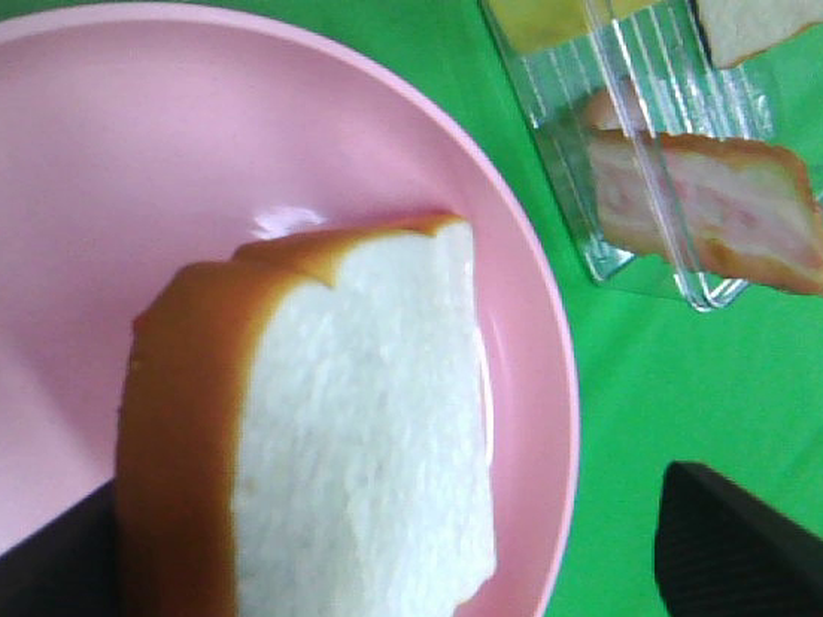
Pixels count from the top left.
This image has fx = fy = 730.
### For alignment with the plate seen at (120, 142), would you move the gripper left or right?
Left, as far as I can tell.

### For alignment with the green cloth seen at (765, 388), would you move the gripper left or right?
Right, as far as I can tell.

### For alignment with the container seen at (808, 96), would you move the gripper left or right?
Right, as far as I can tell.

### After a 3 centimeters push forward along its pointing axis, is the end effector still shy of the plate seen at (120, 142)? Write 1 for yes and 0 for no.
1

